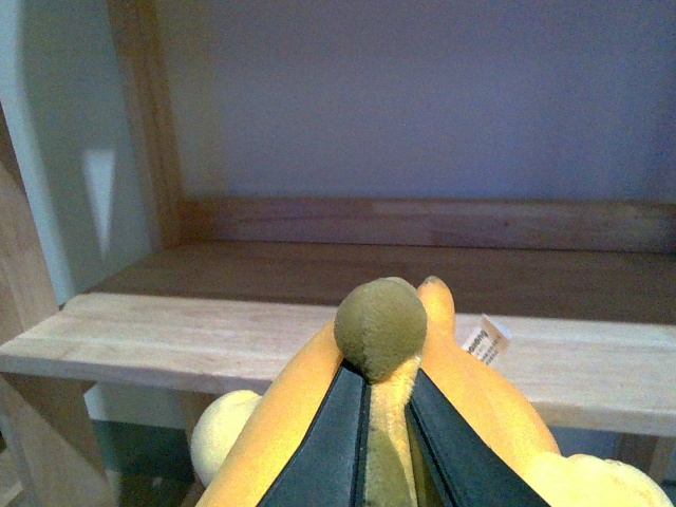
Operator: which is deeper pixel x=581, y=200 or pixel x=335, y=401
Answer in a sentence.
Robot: Of pixel x=581, y=200 and pixel x=335, y=401, the more remote from the camera is pixel x=581, y=200.
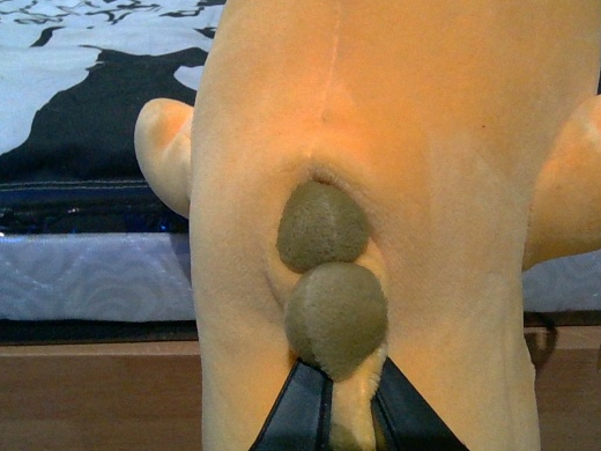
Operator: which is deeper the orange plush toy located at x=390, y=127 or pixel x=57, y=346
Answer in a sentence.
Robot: Of the orange plush toy located at x=390, y=127 and pixel x=57, y=346, the more remote from the camera is pixel x=57, y=346.
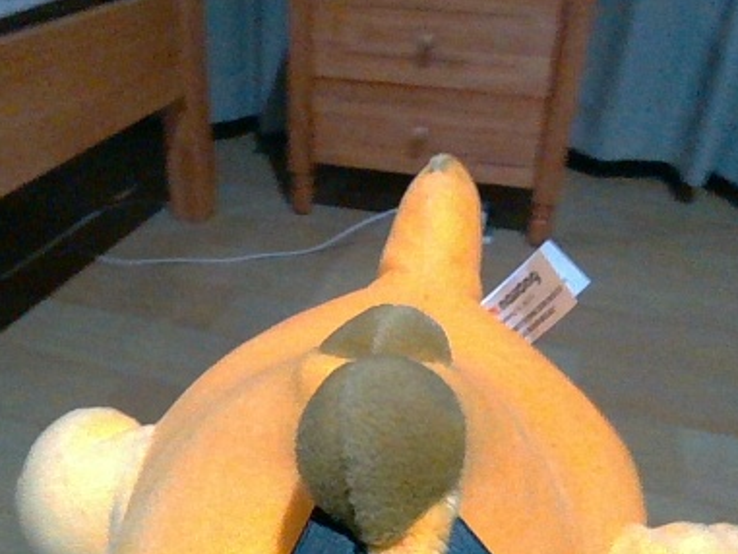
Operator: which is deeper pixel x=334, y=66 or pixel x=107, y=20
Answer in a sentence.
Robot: Of pixel x=334, y=66 and pixel x=107, y=20, the more remote from the camera is pixel x=334, y=66.
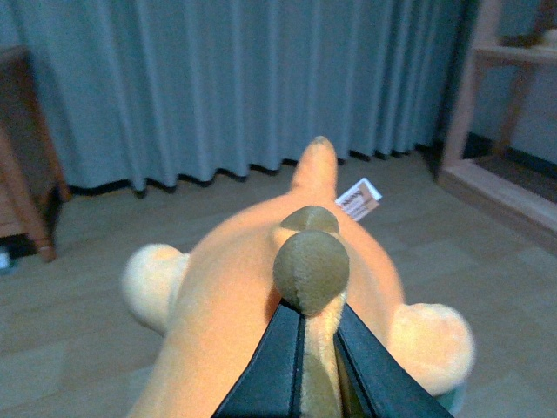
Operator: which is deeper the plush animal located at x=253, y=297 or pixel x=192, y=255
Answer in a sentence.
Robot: Of the plush animal located at x=253, y=297 and pixel x=192, y=255, the more remote from the camera is pixel x=192, y=255.
